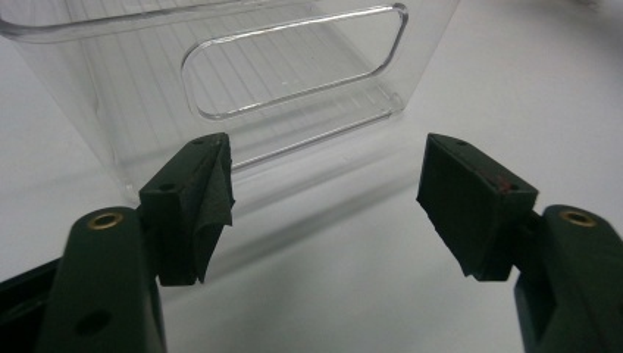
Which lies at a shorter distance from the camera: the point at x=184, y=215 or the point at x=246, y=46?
point at x=184, y=215
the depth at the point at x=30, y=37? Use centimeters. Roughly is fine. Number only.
7
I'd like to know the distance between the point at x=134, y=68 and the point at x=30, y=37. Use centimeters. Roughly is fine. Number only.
2
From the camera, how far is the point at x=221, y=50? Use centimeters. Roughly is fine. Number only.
19
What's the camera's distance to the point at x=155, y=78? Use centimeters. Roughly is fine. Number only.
9
